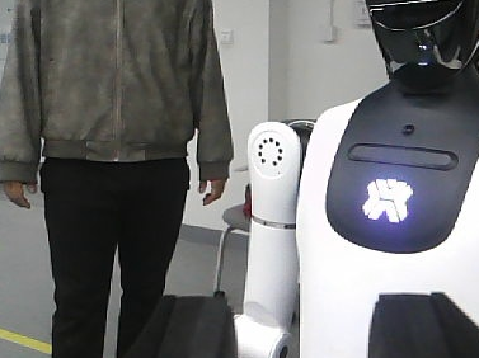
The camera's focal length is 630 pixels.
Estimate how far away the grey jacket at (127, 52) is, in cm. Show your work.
Real size ≈ 57.6 cm
Opposite edges: (8, 54), (217, 51)
Apparent size = √((217 − 8)² + (54 − 51)²) = 209 px
Distance = focal length × real size / apparent size = 630 × 57.6 / 209 = 173.6 cm
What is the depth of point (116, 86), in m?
1.710
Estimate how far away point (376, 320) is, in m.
0.104
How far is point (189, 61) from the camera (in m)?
1.858
